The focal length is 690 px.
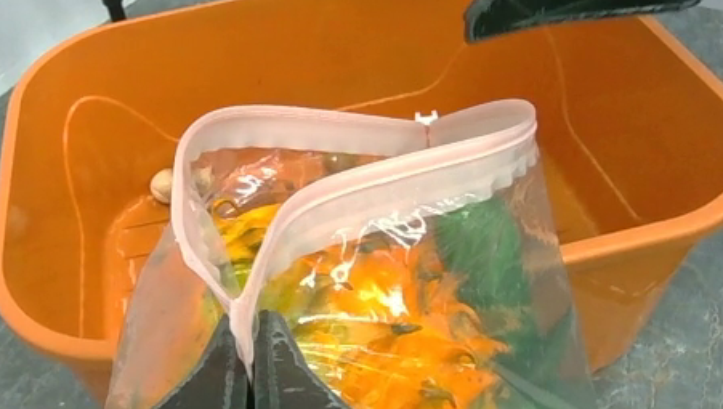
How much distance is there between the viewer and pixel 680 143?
16.29 inches

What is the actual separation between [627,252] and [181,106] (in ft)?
1.081

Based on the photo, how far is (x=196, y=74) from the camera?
49.5 centimetres

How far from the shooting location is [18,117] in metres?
0.392

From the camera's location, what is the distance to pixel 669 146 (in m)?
0.425

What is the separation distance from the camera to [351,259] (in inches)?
6.72

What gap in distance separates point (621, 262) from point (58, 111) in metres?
0.349

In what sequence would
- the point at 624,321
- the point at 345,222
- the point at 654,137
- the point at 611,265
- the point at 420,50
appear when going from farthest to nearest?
the point at 420,50 > the point at 654,137 > the point at 624,321 > the point at 611,265 > the point at 345,222

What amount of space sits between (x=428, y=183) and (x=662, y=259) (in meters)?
0.198

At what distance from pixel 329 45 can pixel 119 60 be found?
150mm

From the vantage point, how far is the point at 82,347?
10.91 inches

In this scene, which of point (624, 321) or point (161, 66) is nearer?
point (624, 321)

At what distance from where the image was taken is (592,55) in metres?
0.484

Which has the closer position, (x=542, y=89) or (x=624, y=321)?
(x=624, y=321)

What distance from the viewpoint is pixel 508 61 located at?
0.540 metres

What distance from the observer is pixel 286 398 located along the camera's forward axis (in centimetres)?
9.5

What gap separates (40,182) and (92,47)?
10.5cm

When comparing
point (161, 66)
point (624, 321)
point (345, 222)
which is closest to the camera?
point (345, 222)

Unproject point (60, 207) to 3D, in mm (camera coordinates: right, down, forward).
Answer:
(-197, 2, 429)

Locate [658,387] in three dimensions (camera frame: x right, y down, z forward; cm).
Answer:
(18.0, 11.3, 44.9)

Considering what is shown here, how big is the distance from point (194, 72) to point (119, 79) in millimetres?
54

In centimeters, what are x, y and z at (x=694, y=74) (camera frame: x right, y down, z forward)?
(17.2, -6.8, 39.5)

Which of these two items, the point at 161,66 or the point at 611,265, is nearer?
the point at 611,265
